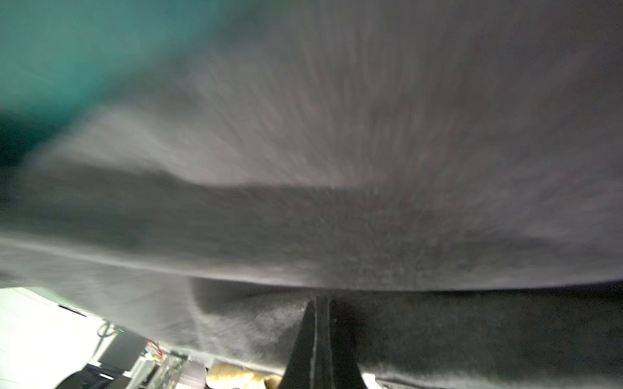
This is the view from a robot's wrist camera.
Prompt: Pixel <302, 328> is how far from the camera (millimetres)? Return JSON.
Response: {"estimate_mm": 81}

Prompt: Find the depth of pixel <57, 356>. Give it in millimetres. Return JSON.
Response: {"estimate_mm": 571}

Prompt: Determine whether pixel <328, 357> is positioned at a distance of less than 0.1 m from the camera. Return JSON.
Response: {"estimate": true}

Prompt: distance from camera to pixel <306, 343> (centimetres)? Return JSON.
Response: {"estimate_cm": 7.4}

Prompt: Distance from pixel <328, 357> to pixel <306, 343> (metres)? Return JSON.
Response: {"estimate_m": 0.009}

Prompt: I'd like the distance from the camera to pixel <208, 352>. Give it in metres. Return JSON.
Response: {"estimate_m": 0.118}

